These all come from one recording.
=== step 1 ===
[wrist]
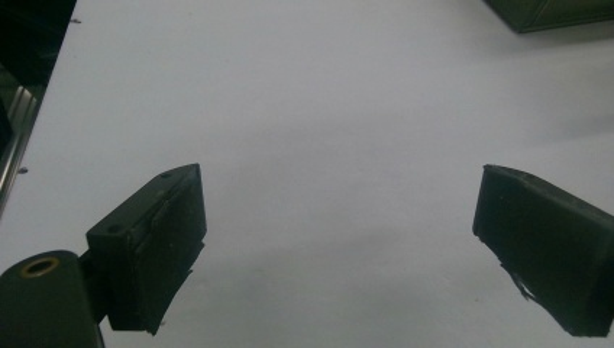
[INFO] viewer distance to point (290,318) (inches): 4.7
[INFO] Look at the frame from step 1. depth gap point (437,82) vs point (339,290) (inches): 2.5
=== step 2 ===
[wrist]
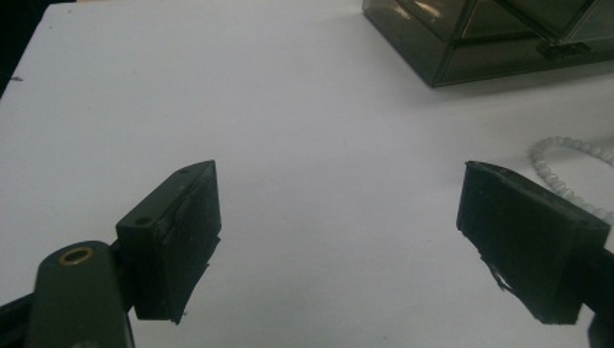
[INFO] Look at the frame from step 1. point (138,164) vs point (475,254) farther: point (138,164)
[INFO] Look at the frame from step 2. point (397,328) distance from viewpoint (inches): 5.3
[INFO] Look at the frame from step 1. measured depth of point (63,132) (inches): 6.7
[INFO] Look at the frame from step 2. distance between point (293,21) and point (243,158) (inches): 7.1
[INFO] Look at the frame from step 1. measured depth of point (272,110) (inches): 7.0
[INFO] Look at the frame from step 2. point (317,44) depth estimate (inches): 10.9
